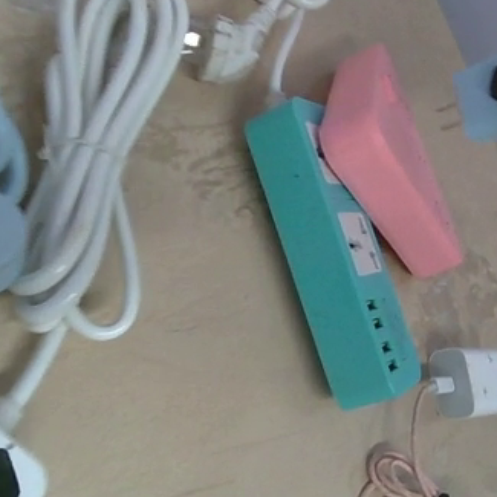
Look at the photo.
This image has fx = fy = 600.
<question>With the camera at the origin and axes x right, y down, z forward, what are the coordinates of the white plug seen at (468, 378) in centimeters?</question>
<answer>(11.6, 6.6, 35.2)</answer>
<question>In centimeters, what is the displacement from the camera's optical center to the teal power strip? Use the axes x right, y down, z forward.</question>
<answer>(3.9, 2.1, 29.0)</answer>
